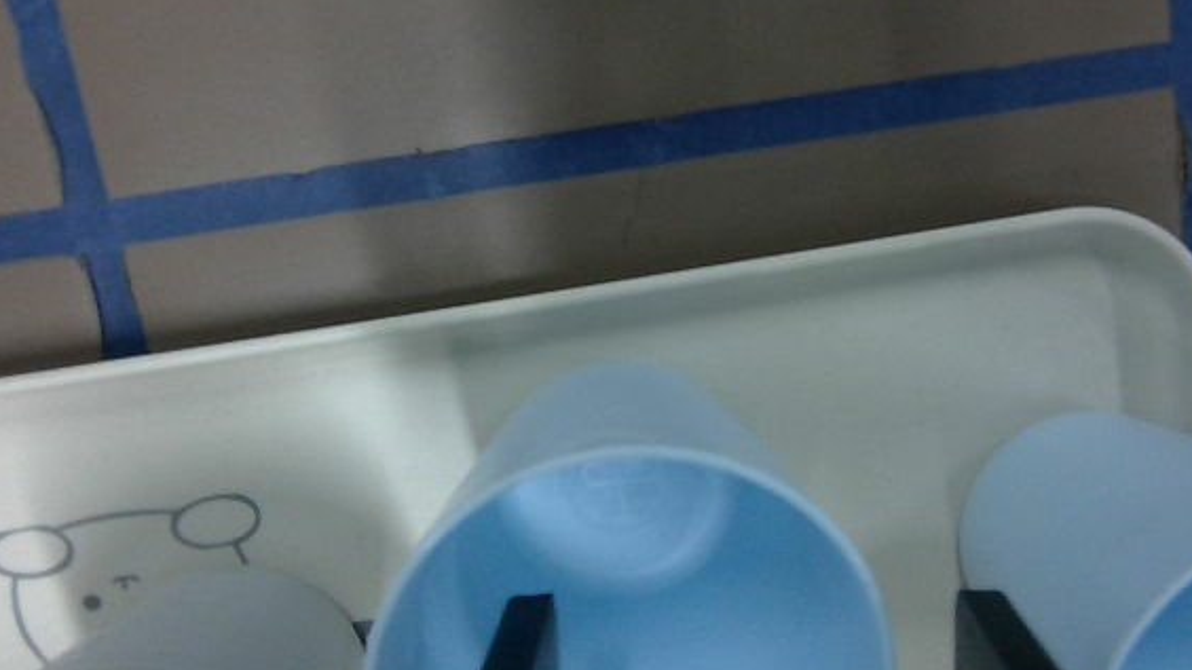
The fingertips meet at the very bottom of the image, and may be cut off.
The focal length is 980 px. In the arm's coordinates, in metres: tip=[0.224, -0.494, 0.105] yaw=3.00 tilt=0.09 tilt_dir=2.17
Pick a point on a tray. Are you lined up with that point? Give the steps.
Tray: at (303, 453)
Going straight down, the gripper lands at: (713, 486)
Error right in the image ~ -0.096 m
Error up in the image ~ 0.007 m
Image right, in the arm's axes = (cos(yaw), sin(yaw)) = (cos(3.00), sin(3.00)) = (-0.990, 0.141)
Image up, in the arm's axes = (-sin(yaw), cos(yaw)) = (-0.141, -0.990)
Move = error right * image right + error up * image up = -0.096 * (-0.990, 0.141) + 0.007 * (-0.141, -0.990) = (0.094, -0.020) m
Target = tip + move = (0.224, -0.494) + (0.094, -0.020) = (0.318, -0.514) m
Distance to move = sqrt(0.094**2 + (-0.020)**2) = 0.096 m
Lined up (within 0.02 m)? 0.096 >= 0.02, so no
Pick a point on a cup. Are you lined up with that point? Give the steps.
Cup: at (725, 652)
Going straight down, the gripper lands at: (713, 486)
Error right in the image ~ 0.001 m
Error up in the image ~ -0.027 m
Image right, in the arm's axes = (cos(yaw), sin(yaw)) = (cos(3.00), sin(3.00)) = (-0.990, 0.141)
Image up, in the arm's axes = (-sin(yaw), cos(yaw)) = (-0.141, -0.990)
Move = error right * image right + error up * image up = 0.001 * (-0.990, 0.141) + (-0.027) * (-0.141, -0.990) = (0.003, 0.027) m
Target = tip + move = (0.224, -0.494) + (0.003, 0.027) = (0.227, -0.467) m
Distance to move = sqrt(0.003**2 + 0.027**2) = 0.027 m
Lined up (within 0.02 m)? 0.027 >= 0.02, so no
